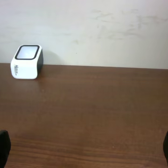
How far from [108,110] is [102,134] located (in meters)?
0.080

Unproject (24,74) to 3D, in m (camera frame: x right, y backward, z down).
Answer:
(-0.201, -0.516, -0.033)

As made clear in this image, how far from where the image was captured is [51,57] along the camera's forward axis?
628 mm

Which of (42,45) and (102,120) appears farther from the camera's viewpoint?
(42,45)

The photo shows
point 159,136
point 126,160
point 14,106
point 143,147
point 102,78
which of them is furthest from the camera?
point 102,78

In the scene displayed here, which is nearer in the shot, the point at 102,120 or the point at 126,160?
the point at 126,160

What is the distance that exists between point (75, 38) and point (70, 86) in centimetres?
20.4

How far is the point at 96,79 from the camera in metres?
0.527

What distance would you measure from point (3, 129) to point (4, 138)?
278 millimetres

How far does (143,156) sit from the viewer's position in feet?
0.890

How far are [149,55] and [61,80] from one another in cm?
35.3

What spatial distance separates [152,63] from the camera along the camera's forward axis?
0.597m

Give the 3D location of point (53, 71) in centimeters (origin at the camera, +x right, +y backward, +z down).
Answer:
(-11.6, -57.6, -4.5)

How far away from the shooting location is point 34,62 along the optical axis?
506 mm

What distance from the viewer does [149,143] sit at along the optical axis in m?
0.295

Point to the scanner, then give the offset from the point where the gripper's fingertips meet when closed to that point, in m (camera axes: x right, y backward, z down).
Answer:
[26, 62], offset (-0.190, -0.409, -0.105)

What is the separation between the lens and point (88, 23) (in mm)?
549

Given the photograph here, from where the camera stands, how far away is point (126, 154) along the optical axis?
0.275 meters
